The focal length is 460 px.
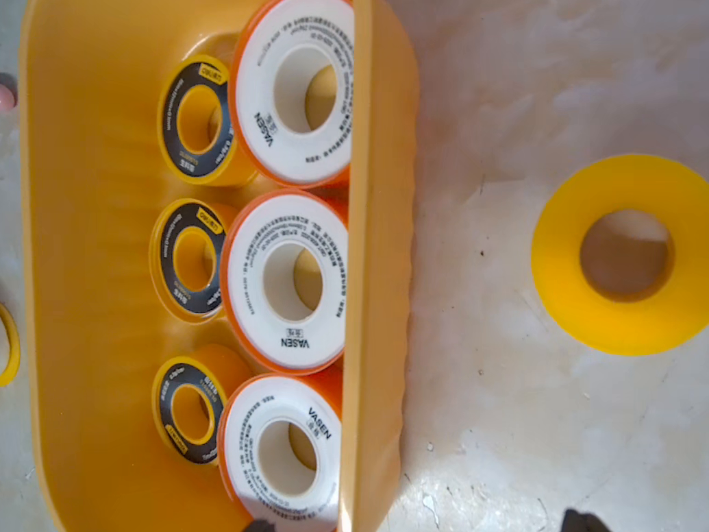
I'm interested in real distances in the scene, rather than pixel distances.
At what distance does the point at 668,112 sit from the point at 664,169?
0.03m

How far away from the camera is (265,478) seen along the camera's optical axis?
213 mm

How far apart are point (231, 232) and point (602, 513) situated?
18.5 centimetres

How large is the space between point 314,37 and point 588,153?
11.3cm

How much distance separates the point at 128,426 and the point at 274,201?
13.7cm

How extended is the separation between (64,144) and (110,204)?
0.095 feet

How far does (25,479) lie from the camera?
14.41 inches

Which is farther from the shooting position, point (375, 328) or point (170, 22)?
point (170, 22)

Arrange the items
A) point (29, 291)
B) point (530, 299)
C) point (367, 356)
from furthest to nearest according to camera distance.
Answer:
1. point (29, 291)
2. point (530, 299)
3. point (367, 356)

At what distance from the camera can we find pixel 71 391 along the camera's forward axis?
9.17 inches

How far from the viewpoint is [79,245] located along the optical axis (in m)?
0.23

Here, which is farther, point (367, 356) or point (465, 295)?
point (465, 295)

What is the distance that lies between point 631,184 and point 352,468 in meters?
0.12

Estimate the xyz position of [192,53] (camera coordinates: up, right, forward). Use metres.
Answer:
(0.096, -0.076, 0.243)

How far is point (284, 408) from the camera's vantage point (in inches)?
8.15

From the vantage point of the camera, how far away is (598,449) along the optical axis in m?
0.16

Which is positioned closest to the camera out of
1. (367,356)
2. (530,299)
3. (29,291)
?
(367,356)

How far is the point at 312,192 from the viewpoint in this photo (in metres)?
0.20

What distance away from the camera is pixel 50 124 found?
0.22 m

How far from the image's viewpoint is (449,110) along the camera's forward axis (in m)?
0.18

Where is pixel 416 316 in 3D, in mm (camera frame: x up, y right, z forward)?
(-20, 28, 197)

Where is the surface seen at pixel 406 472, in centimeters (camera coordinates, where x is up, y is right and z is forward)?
(-8.7, 2.5, 20.4)
